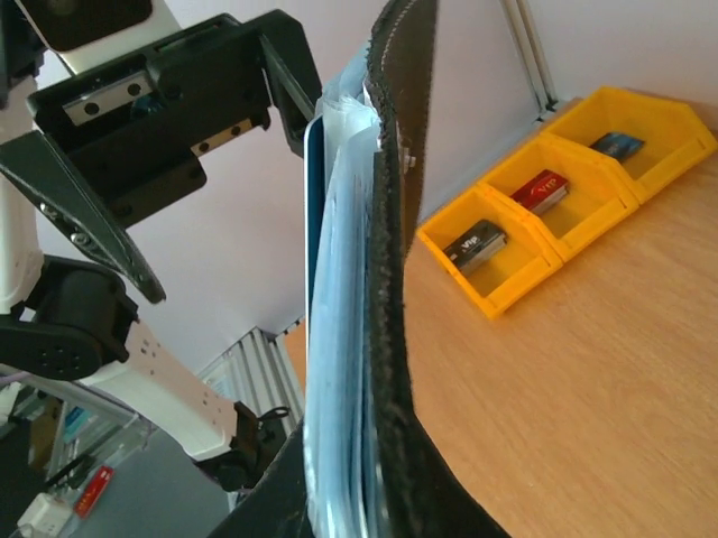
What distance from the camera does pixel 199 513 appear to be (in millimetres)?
667

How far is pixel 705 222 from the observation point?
0.528m

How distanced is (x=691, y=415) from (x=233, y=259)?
26.61 inches

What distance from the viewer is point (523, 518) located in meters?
0.443

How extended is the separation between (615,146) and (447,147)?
0.284m

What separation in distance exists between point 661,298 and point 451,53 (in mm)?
507

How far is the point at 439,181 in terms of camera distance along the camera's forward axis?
2.851ft

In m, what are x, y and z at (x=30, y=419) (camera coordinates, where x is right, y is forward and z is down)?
(-0.913, 1.225, 0.433)

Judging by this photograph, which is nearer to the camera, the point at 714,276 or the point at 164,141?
the point at 164,141

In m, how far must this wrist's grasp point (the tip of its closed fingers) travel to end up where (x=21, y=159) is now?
0.158

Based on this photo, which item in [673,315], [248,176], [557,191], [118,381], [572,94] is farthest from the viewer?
[572,94]

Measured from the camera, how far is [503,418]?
20.29 inches

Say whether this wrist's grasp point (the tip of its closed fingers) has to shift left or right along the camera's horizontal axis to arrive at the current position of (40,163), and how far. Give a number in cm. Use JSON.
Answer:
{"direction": "left", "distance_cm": 11.7}

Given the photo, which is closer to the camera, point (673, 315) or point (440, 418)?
point (673, 315)

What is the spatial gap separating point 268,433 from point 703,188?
686 millimetres

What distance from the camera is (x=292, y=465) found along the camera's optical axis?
6.3cm

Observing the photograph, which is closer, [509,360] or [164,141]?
[164,141]

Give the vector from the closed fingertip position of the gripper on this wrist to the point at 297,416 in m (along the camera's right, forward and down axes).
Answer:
(-0.092, 0.600, 0.204)

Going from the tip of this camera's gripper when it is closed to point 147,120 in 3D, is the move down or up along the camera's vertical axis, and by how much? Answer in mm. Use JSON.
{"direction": "up", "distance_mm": 100}

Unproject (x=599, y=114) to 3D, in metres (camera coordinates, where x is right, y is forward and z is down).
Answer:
(0.376, 0.674, -0.233)

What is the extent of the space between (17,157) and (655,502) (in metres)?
0.526

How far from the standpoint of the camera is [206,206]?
72.5 cm

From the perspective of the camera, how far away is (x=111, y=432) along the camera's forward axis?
0.924m

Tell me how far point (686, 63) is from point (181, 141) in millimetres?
654

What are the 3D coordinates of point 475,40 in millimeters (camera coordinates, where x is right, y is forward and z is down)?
(205, 752, -387)

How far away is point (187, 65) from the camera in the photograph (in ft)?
0.625

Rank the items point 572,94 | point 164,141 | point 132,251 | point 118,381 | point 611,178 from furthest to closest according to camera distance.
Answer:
1. point 572,94
2. point 611,178
3. point 118,381
4. point 164,141
5. point 132,251
